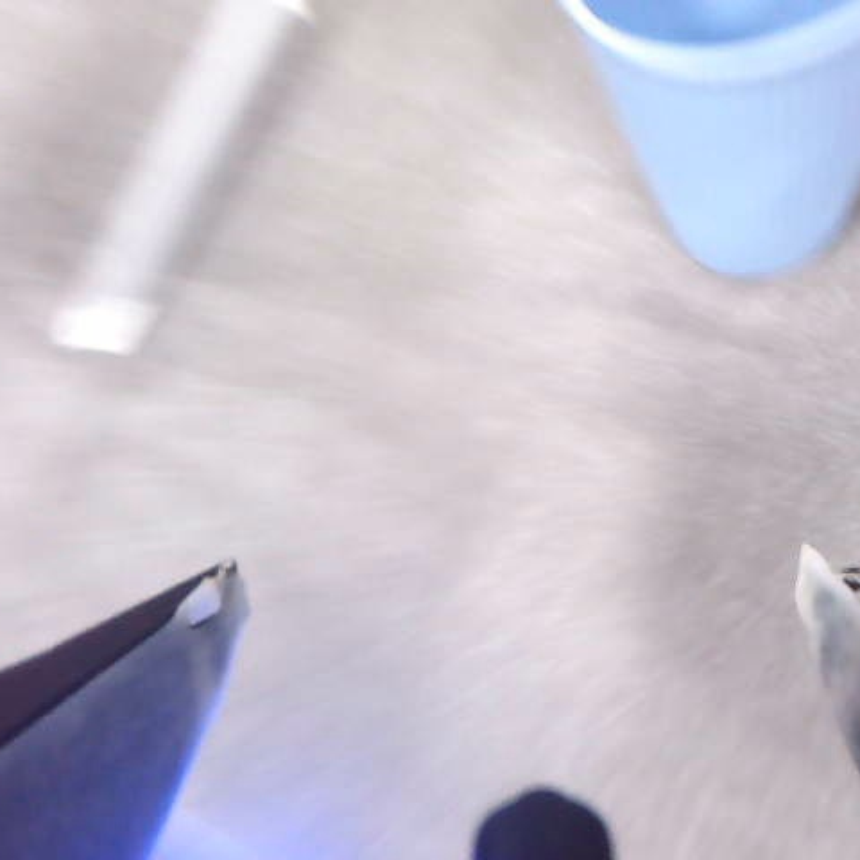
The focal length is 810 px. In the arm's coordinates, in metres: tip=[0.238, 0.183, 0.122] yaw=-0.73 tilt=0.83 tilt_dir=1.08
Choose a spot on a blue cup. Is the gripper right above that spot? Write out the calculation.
Blue cup: at (753, 103)
Where the gripper would land: (624, 674)
Offset right in the image ≈ 0.047 m
Offset up in the image ≈ 0.098 m
Image right, in the arm's axes = (cos(yaw), sin(yaw)) = (cos(-0.73), sin(-0.73)) = (0.745, -0.667)
Image up, in the arm's axes = (-sin(yaw), cos(yaw)) = (0.667, 0.745)
Move = offset right * image right + offset up * image up = 0.047 * (0.745, -0.667) + 0.098 * (0.667, 0.745) = (0.100, 0.042) m
New position = tip + move = (0.238, 0.183) + (0.100, 0.042) = (0.338, 0.225) m
Length of the move = sqrt(0.100^2 + 0.042^2) = 0.108 m
Lined up (within 0.02 m)? 0.108 >= 0.02, so no
